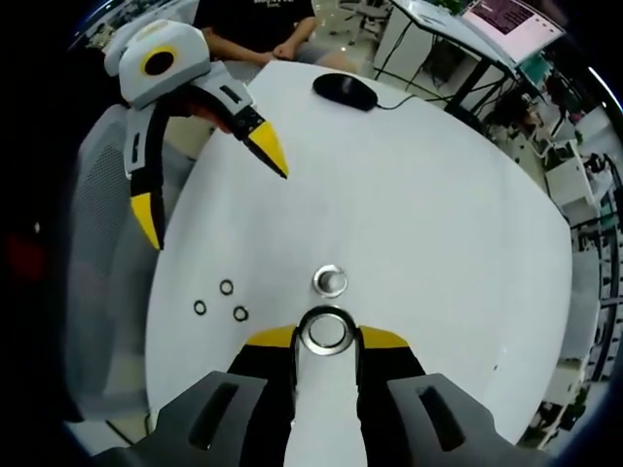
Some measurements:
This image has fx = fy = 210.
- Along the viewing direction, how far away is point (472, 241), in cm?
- I'd estimate 25.9 cm.
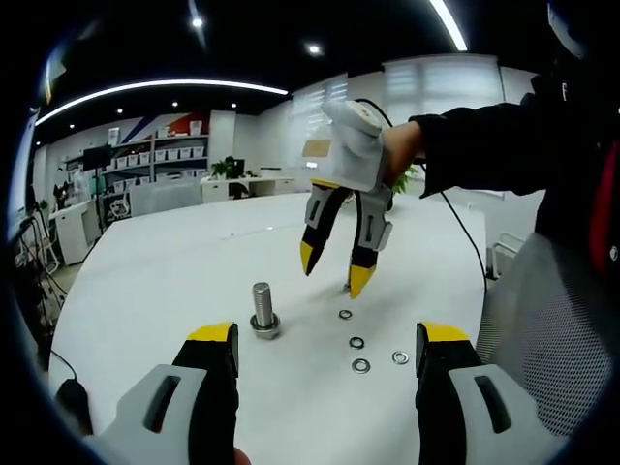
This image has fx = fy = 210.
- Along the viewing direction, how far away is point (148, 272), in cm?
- I'd estimate 30.1 cm.
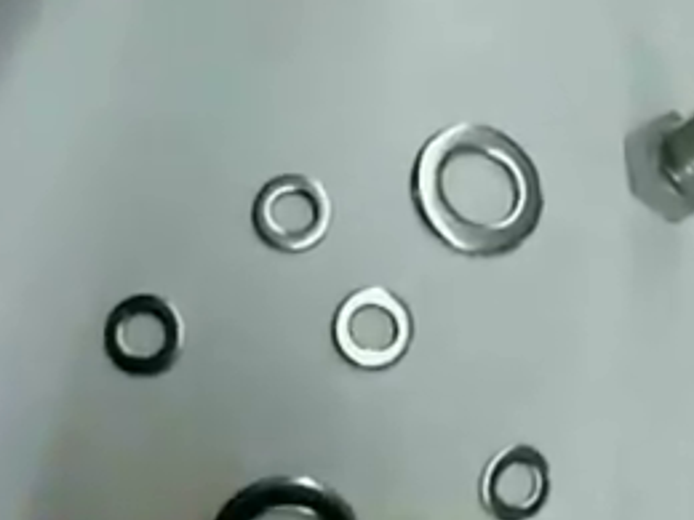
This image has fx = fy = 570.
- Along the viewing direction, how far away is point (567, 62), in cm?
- I'd estimate 16.5 cm.
